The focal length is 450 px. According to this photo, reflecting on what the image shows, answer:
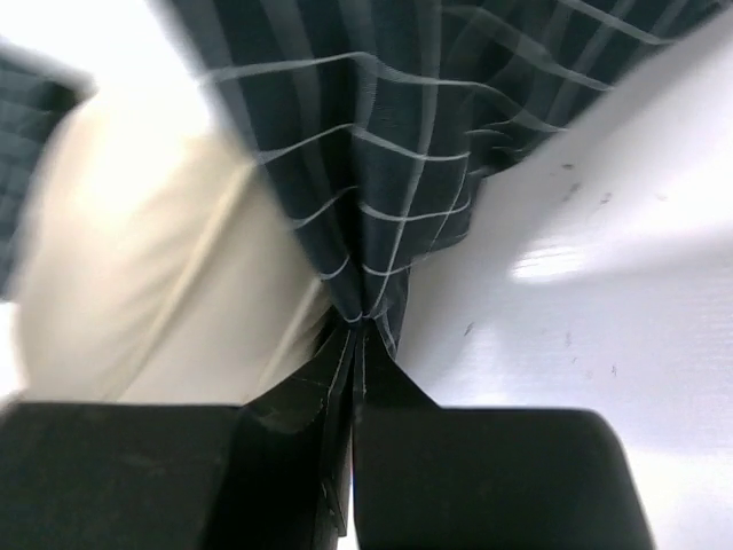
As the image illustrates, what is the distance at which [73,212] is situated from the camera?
141 millimetres

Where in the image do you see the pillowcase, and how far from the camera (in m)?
[401, 149], 0.117 m

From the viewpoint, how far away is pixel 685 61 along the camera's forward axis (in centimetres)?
17.8

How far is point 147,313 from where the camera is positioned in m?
0.140

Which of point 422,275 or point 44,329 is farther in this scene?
point 422,275

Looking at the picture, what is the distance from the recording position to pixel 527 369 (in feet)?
0.697

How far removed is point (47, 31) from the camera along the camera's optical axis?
381 millimetres

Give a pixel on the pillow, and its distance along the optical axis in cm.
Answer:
(149, 264), 13.8 cm

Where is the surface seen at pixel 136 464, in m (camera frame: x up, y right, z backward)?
(-0.013, -0.017, -0.031)

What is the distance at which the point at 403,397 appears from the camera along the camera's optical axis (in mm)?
83

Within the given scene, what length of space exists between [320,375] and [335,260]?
0.042 m

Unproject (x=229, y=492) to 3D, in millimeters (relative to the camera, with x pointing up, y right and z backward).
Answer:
(-16, -11, -32)

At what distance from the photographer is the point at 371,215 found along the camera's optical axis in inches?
4.96

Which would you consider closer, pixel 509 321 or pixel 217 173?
pixel 217 173

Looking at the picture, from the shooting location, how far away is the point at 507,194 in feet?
0.698

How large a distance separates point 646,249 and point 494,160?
75mm

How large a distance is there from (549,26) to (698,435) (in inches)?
6.90

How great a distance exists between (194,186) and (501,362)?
0.519 feet

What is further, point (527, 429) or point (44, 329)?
point (44, 329)
